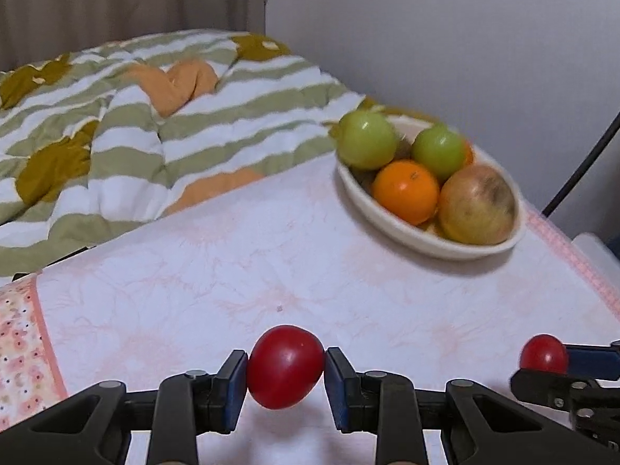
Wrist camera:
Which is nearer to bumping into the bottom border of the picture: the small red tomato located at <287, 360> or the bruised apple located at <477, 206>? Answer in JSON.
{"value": "the small red tomato"}

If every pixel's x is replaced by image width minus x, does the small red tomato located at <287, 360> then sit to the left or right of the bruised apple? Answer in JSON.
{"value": "right"}

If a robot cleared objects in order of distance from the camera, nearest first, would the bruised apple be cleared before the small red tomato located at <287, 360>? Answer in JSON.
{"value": "no"}

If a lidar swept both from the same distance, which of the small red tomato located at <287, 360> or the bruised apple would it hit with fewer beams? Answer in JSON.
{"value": "the small red tomato"}

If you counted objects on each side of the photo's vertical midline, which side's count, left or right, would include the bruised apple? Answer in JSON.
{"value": "right"}

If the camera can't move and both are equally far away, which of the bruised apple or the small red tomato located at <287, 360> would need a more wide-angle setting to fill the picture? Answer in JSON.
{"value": "the bruised apple"}

